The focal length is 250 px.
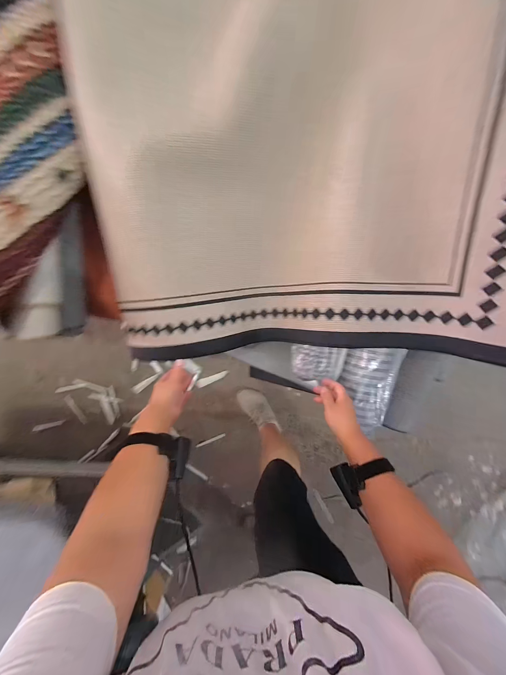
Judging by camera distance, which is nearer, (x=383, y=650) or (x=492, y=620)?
(x=383, y=650)

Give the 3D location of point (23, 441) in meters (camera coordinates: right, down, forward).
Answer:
(-1.052, 0.477, 1.143)

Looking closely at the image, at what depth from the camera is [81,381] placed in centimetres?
108.3

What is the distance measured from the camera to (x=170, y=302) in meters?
0.582

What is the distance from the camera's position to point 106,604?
0.751 feet

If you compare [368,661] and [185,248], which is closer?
[368,661]

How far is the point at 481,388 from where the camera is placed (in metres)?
1.020

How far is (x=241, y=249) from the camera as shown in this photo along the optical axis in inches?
23.43

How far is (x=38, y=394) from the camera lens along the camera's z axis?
1.091 metres

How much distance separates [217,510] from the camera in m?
1.136

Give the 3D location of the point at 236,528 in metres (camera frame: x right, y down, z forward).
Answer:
(-0.072, 0.865, 1.127)

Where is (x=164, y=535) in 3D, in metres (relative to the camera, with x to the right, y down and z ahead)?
(-0.412, 0.917, 1.158)

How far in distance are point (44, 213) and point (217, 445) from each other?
1.024 m

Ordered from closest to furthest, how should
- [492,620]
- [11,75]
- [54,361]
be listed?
1. [492,620]
2. [11,75]
3. [54,361]

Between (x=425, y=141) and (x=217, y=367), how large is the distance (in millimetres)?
904

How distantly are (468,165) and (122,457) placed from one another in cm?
76.8

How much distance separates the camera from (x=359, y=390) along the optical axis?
1.961 feet

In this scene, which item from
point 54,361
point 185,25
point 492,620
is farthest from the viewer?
point 54,361

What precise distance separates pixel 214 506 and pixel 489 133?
4.756ft

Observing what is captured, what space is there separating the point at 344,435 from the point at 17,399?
137.1 cm

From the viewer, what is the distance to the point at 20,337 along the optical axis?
58.4 cm

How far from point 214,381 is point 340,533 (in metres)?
0.876

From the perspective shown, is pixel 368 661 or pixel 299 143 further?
pixel 299 143
